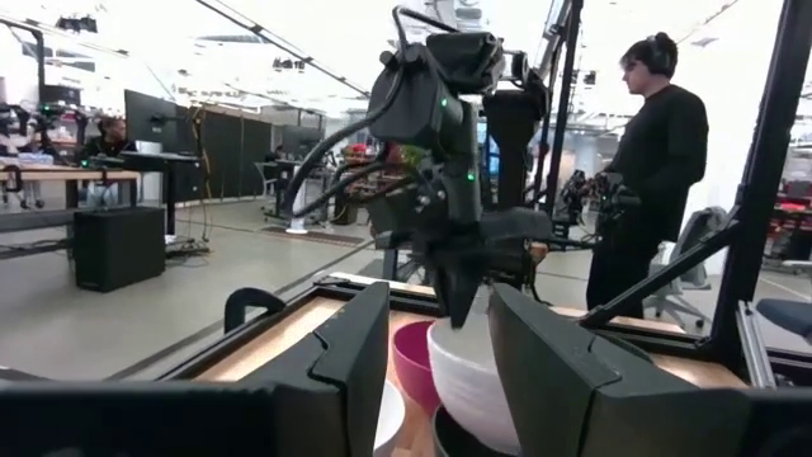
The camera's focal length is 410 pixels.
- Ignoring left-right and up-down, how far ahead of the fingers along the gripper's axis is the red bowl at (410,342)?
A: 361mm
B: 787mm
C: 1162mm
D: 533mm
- A
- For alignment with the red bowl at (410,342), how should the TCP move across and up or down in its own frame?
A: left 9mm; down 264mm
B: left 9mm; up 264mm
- A
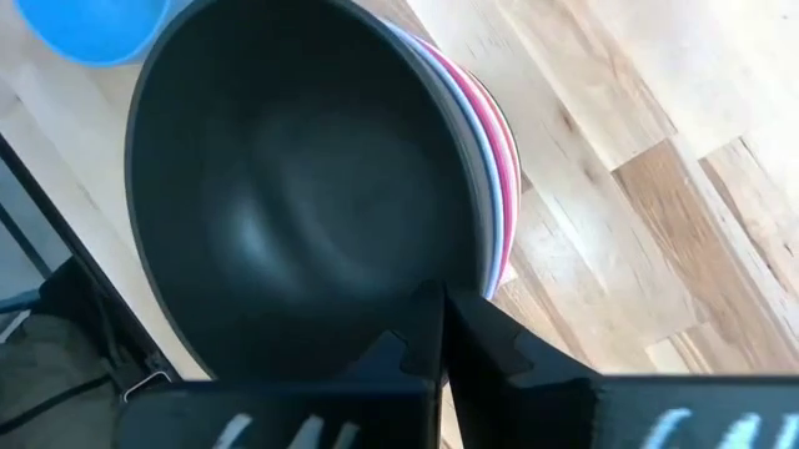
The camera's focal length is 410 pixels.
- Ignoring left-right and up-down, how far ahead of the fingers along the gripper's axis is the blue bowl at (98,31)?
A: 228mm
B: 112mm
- A
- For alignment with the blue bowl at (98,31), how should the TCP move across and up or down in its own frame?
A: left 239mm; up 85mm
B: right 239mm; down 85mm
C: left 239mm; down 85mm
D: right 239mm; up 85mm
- A
